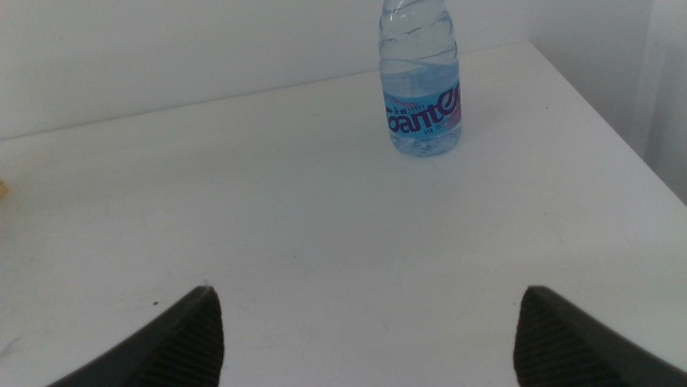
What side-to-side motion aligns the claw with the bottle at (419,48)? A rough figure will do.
Right: 2 inches.
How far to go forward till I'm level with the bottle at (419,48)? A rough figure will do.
11 inches.
